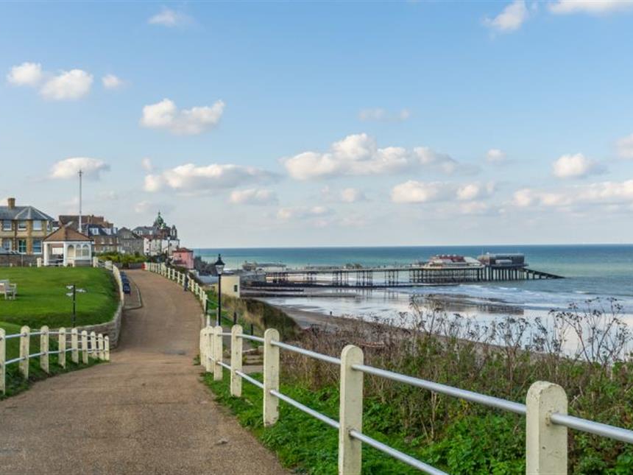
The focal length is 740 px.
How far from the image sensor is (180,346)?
2887 cm

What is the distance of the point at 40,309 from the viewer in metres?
30.1

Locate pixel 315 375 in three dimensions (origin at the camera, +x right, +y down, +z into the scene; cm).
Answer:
(-2, 215, 1163)

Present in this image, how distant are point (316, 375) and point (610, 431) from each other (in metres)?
8.62

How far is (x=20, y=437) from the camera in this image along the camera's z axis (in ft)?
26.9

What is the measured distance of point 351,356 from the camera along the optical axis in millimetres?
5823

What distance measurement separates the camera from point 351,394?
19.2 ft

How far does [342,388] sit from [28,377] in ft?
35.3

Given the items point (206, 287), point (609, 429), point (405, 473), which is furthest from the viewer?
point (206, 287)

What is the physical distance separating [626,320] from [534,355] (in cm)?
3293

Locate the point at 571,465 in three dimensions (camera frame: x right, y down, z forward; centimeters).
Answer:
(214, 191, 619)

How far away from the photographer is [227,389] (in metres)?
11.5

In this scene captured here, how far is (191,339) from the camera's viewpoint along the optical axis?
30713 millimetres

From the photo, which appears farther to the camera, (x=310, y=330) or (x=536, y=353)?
(x=310, y=330)

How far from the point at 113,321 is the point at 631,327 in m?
24.5

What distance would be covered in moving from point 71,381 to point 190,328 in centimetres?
1905

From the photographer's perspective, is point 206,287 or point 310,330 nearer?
point 310,330

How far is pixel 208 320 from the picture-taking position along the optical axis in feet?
92.5

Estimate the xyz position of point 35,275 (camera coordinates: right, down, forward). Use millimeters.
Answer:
(-18094, 2470, 48406)

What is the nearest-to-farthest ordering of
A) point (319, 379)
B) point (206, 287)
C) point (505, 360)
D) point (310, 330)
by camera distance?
point (505, 360), point (319, 379), point (310, 330), point (206, 287)

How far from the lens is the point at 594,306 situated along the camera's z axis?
5146cm

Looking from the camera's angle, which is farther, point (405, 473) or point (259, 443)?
point (259, 443)

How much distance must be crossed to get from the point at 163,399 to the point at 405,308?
49.6 metres
